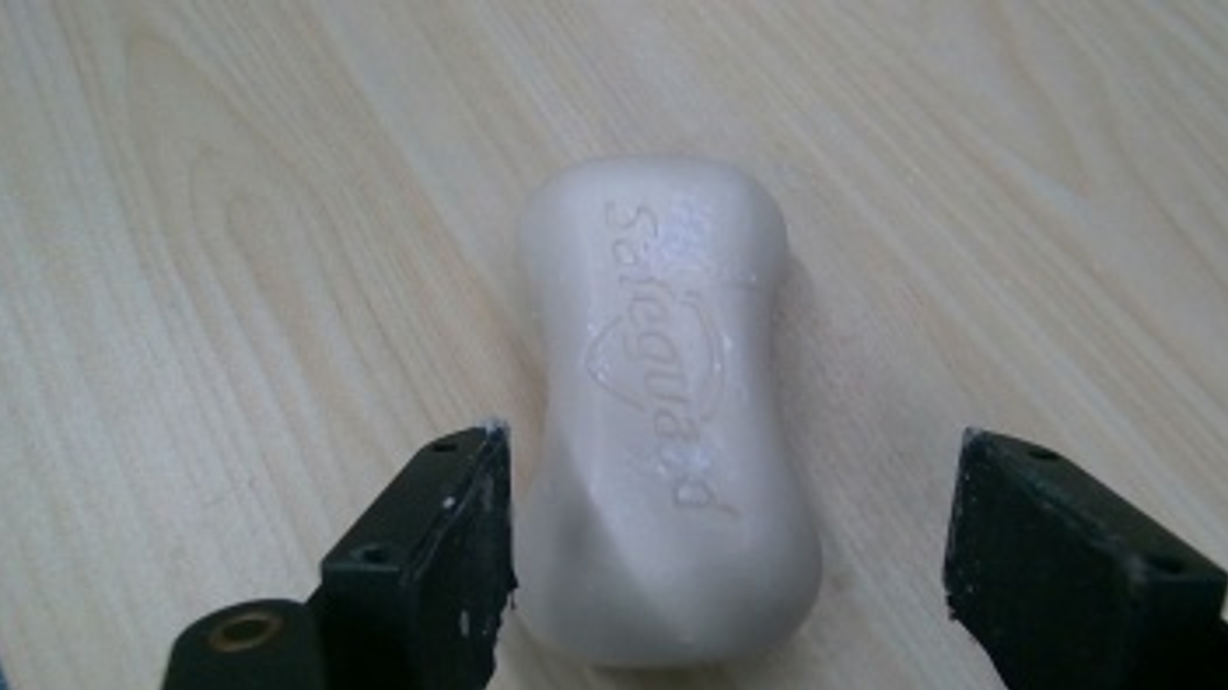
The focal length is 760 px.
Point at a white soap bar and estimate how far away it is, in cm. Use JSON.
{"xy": [666, 537], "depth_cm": 11.7}
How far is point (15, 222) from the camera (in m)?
0.159
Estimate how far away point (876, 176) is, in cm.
17.6
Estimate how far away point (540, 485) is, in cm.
12.6
